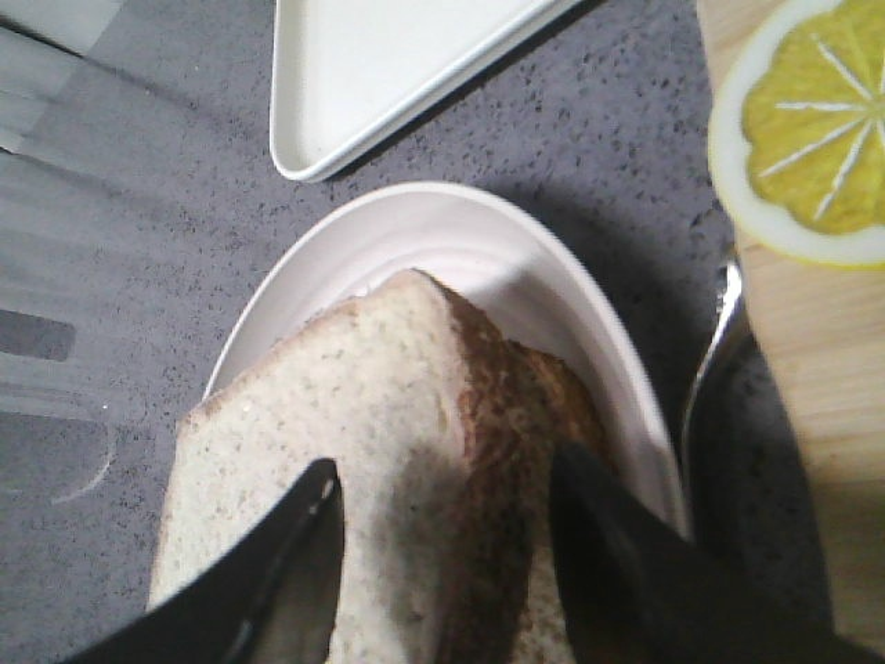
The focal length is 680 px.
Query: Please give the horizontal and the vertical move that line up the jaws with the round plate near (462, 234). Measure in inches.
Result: 0 inches right and 1 inch up.
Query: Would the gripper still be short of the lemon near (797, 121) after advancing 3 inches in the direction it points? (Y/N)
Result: N.
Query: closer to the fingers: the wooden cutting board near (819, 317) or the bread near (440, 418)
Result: The bread.
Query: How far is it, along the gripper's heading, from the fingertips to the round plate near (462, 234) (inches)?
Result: 3 inches.
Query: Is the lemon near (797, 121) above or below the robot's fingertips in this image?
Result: The lemon near (797, 121) appears above the robot's fingertips in the image.
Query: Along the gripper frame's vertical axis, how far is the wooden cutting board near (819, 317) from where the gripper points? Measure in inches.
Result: Move 1 inch up.
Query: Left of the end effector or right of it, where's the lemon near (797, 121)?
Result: Right.
